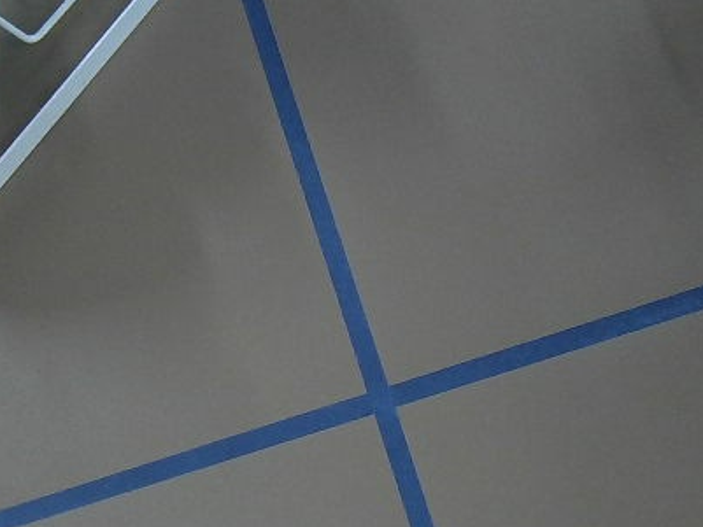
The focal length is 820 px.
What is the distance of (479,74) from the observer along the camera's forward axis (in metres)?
0.382

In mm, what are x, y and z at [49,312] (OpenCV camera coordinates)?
(-143, 23, 387)

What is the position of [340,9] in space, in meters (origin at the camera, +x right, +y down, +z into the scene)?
(-0.005, -0.120, 0.396)

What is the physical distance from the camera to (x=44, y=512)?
1.217ft

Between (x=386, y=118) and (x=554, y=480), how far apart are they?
180 millimetres

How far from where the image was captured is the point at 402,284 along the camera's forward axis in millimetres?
369

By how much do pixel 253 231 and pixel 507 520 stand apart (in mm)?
173

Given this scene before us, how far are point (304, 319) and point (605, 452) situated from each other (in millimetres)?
144

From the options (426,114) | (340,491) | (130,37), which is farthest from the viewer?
(130,37)

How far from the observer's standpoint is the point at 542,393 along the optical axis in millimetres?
353

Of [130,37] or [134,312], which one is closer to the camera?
[134,312]

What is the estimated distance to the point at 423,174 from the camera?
37.7 centimetres

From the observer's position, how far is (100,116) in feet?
1.318

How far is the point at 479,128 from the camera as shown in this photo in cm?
37.7

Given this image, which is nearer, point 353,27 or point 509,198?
point 509,198

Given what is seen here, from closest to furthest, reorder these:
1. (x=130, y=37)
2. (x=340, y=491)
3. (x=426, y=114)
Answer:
(x=340, y=491), (x=426, y=114), (x=130, y=37)

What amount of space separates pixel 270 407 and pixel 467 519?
100 mm

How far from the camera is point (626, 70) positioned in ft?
1.225

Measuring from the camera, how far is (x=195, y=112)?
15.59 inches

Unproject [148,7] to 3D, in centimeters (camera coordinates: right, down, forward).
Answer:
(-9.9, -12.4, 40.8)

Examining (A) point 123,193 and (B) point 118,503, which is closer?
(B) point 118,503

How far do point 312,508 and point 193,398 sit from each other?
2.93 inches

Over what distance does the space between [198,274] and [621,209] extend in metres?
0.193
